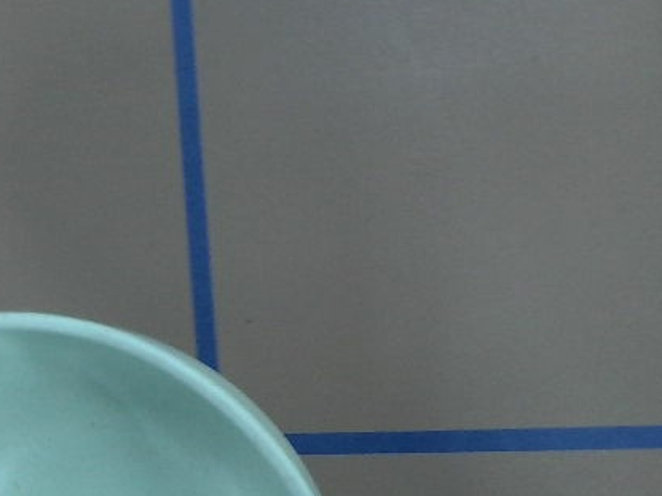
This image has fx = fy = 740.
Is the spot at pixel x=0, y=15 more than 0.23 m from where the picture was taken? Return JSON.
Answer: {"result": true}
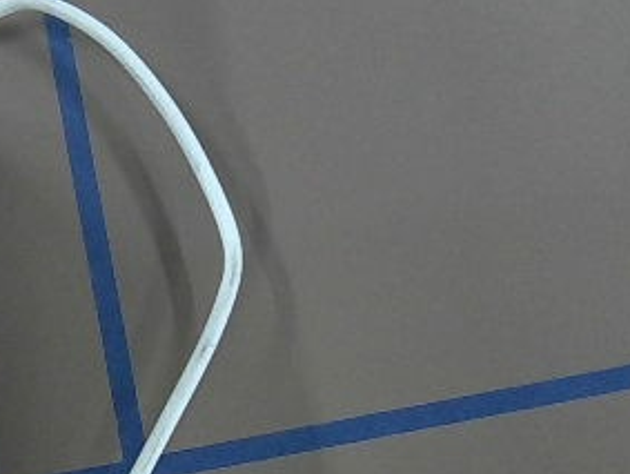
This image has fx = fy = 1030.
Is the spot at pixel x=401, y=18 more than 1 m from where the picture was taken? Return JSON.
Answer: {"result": false}
